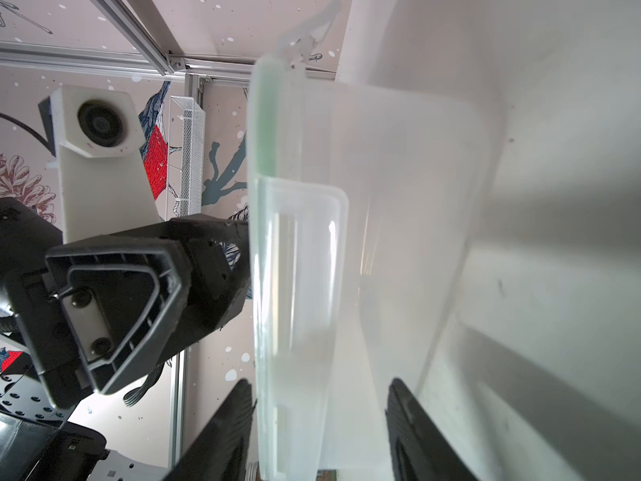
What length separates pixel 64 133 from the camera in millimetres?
127

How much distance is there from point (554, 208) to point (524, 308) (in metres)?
0.025

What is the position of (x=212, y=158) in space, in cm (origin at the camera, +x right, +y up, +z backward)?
(-29.3, 20.7, -72.1)

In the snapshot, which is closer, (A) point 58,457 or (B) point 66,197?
(B) point 66,197

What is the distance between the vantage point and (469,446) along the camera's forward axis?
3.60 inches

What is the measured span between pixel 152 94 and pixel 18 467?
751mm

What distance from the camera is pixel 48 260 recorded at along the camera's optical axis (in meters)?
0.106

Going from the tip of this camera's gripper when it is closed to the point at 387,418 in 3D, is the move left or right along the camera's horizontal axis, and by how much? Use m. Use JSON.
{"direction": "right", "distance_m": 0.026}

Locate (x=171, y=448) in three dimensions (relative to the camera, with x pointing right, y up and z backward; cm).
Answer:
(-41.0, -53.0, -73.2)

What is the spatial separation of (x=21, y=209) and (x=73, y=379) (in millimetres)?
131

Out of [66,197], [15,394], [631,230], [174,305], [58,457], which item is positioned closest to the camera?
[631,230]

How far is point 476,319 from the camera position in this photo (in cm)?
9.0

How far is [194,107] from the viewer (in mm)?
692

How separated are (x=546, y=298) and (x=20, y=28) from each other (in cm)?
103.3

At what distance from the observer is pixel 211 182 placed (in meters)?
0.724

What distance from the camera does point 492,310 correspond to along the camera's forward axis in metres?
0.084

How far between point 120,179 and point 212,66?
0.684 meters

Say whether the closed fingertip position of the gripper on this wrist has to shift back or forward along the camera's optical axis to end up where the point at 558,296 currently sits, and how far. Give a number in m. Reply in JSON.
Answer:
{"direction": "back", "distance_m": 0.033}

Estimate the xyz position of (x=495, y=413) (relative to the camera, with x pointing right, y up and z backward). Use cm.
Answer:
(5.1, -4.7, -8.1)

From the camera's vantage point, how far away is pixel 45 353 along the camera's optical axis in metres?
0.111

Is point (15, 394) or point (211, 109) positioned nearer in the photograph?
point (15, 394)

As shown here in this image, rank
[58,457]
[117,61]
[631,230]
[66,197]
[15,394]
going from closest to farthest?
[631,230]
[66,197]
[15,394]
[58,457]
[117,61]

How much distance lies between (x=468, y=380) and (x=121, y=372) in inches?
5.34

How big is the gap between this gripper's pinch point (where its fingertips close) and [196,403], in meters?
0.846

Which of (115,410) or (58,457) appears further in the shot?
(115,410)

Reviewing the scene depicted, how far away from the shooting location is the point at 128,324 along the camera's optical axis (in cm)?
11.6

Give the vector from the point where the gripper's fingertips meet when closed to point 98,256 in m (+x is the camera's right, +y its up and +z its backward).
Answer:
(-0.087, 0.044, -0.009)
